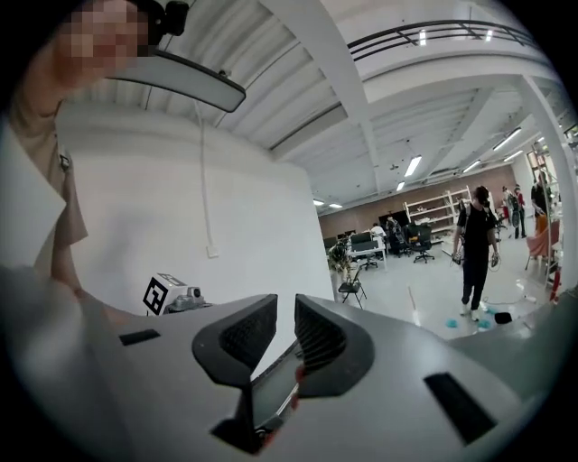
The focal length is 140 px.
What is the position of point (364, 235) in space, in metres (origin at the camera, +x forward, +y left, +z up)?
(3.888, -2.285, -0.199)

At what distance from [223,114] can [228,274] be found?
1.507 m

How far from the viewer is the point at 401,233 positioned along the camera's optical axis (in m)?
4.556

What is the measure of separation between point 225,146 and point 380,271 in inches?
195.31

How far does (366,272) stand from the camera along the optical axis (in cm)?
402.6

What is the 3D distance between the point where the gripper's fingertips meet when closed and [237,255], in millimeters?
1131

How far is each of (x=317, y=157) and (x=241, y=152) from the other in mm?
1428

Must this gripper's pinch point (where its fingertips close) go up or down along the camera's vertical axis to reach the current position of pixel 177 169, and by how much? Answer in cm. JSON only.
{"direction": "up", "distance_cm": 51.7}

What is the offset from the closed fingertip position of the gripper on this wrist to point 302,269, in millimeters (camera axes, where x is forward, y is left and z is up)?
(1727, -183, -513)

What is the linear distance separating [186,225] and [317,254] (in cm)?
190.8

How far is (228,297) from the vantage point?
3.176 feet

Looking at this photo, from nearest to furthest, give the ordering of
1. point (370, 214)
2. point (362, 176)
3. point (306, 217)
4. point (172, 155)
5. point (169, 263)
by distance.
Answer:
point (169, 263) < point (172, 155) < point (306, 217) < point (362, 176) < point (370, 214)

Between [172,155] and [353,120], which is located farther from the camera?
[353,120]

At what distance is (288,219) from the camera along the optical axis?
71.78 inches

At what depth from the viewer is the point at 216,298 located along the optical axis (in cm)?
89.0

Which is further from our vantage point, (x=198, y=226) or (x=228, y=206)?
(x=228, y=206)

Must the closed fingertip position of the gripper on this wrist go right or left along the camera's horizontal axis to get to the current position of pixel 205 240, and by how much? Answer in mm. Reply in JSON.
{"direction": "left", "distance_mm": 638}

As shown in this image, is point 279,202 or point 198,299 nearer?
point 198,299

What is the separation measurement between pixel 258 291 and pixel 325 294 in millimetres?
1458

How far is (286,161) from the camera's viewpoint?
2129 millimetres

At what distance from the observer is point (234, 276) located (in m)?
1.056

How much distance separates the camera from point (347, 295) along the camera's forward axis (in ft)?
8.436

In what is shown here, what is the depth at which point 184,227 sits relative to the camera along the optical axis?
0.828m

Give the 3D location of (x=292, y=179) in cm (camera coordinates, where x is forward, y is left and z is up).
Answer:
(213.3, -3.1, 80.6)

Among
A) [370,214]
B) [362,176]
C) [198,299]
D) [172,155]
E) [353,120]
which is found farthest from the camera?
[370,214]

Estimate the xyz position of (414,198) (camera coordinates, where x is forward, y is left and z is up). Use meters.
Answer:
(4.028, -4.674, 1.122)

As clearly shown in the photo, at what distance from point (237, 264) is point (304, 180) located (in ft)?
6.622
